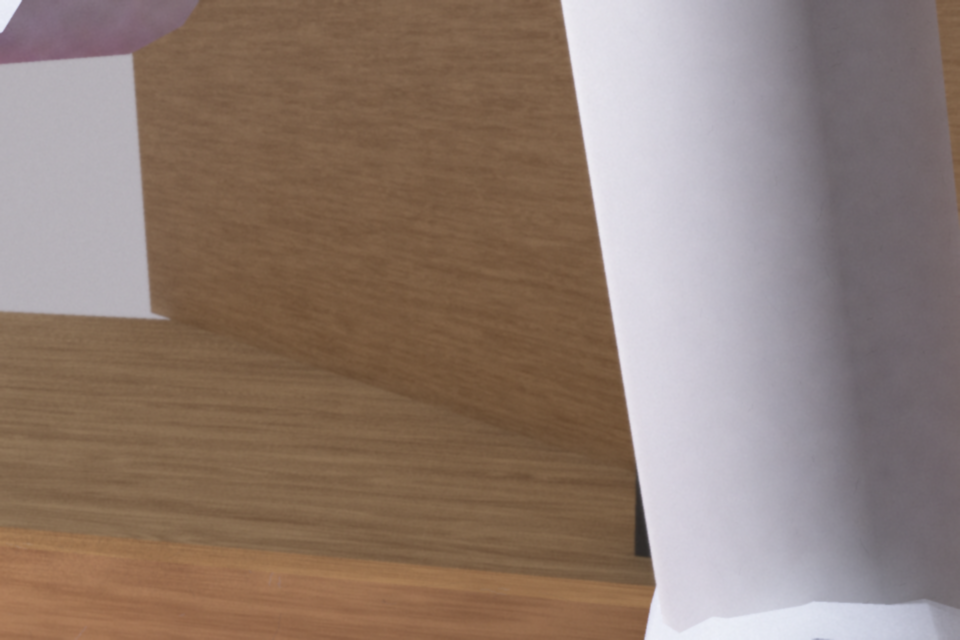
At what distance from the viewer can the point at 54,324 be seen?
16.257ft

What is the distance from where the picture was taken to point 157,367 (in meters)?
4.340

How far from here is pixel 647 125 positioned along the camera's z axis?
26.3cm

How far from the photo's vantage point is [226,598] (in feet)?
1.812

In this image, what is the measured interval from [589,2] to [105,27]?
18.8 centimetres

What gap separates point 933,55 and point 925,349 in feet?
0.198

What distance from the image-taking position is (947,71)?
2508mm

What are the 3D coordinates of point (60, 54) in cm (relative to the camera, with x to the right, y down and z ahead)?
(-13.1, -8.3, 40.2)

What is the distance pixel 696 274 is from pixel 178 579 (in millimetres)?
360

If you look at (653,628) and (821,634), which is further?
(653,628)

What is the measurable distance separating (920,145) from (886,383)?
0.160 feet

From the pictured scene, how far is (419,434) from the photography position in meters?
3.627

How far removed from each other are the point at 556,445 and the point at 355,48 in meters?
1.347

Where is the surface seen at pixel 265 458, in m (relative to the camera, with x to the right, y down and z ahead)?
(-0.574, 0.370, 3.446)

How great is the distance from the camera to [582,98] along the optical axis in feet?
0.941

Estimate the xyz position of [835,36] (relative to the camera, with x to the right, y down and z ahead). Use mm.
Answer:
(69, -55, 248)

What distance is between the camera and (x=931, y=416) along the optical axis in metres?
0.268

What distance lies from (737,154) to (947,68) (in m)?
2.454

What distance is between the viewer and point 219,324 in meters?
4.746

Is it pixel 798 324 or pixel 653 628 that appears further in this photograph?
pixel 653 628
